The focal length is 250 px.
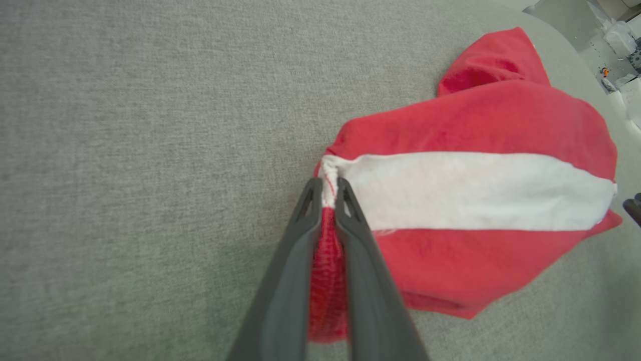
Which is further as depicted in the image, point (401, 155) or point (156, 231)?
point (401, 155)

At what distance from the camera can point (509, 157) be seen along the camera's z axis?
12.4cm

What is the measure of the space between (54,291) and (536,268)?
204mm

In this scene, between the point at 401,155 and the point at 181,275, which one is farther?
the point at 401,155

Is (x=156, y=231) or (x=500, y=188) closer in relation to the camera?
(x=156, y=231)

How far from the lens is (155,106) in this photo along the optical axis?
0.110 metres

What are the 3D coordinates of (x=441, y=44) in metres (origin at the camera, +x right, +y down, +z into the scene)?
(0.107, -0.113, 0.213)

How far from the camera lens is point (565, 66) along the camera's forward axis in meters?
0.329

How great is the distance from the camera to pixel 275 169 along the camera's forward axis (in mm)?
119

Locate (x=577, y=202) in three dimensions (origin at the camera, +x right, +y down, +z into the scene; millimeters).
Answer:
(150, 18, 136)

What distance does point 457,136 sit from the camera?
124 millimetres

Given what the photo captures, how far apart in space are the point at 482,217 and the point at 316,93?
10.8 cm

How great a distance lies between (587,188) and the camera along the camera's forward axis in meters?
0.138

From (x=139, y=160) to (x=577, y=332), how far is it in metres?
0.297

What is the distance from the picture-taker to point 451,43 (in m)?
0.222

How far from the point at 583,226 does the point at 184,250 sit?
0.211 meters

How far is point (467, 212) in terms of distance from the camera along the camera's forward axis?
0.115 m
